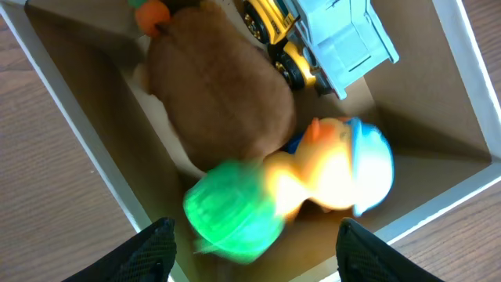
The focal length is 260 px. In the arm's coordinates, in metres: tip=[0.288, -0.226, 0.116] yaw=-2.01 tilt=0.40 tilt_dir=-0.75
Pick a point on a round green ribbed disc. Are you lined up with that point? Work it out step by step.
Round green ribbed disc: pixel (237, 224)
Going straight down, the gripper lands at: (241, 202)
Offset right in the picture ≈ -0.003 m
Offset up in the picture ≈ -0.010 m
Picture right, in the arm's axes = (cos(yaw), sin(yaw)) = (cos(-2.01), sin(-2.01)) = (-0.425, -0.905)
Picture up, in the arm's axes = (-sin(yaw), cos(yaw)) = (0.905, -0.425)
Move = offset right * picture right + offset up * picture up = -0.003 * (-0.425, -0.905) + (-0.010) * (0.905, -0.425) = (-0.008, 0.007) m
Target = tip + move = (0.288, -0.226) + (-0.008, 0.007) = (0.280, -0.219) m
Length of the move = sqrt((-0.008)^2 + 0.007^2) = 0.011 m
Lined up (within 0.02 m)? 0.011 < 0.02, so yes
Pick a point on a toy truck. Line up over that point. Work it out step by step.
Toy truck: pixel (326, 34)
Going straight down, the gripper lands at: (241, 202)
Offset right in the picture ≈ 0.050 m
Offset up in the picture ≈ 0.092 m
Picture right, in the arm's axes = (cos(yaw), sin(yaw)) = (cos(-2.01), sin(-2.01)) = (-0.425, -0.905)
Picture up, in the arm's axes = (-sin(yaw), cos(yaw)) = (0.905, -0.425)
Move = offset right * picture right + offset up * picture up = 0.050 * (-0.425, -0.905) + 0.092 * (0.905, -0.425) = (0.062, -0.084) m
Target = tip + move = (0.288, -0.226) + (0.062, -0.084) = (0.350, -0.310) m
Length of the move = sqrt(0.062^2 + (-0.084)^2) = 0.104 m
Lined up to begin with (within 0.02 m)? 0.104 >= 0.02, so no
